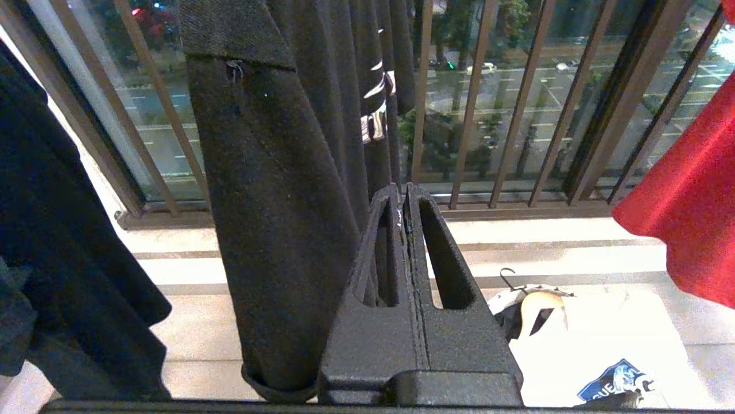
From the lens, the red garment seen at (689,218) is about 58.7cm away.
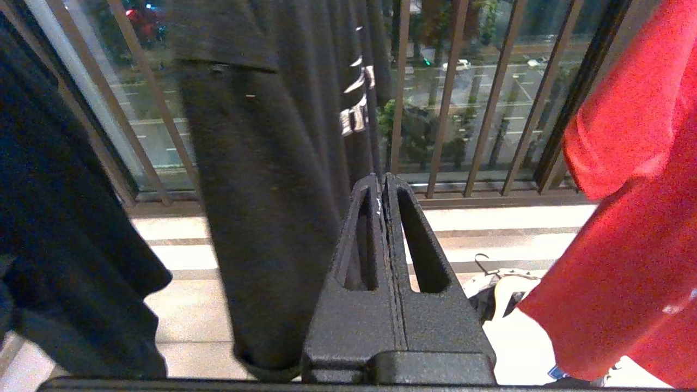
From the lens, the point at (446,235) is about 121.3cm away.
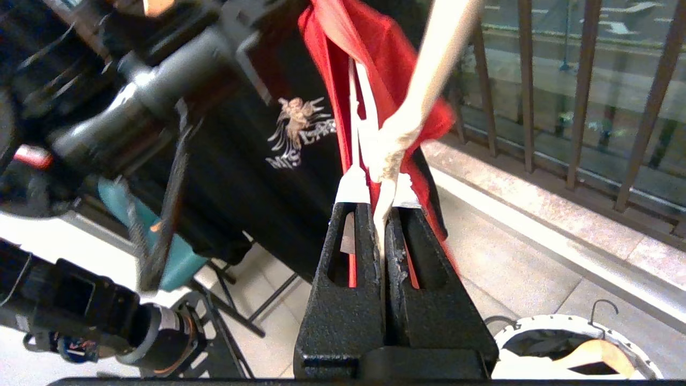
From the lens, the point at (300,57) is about 50.7cm away.
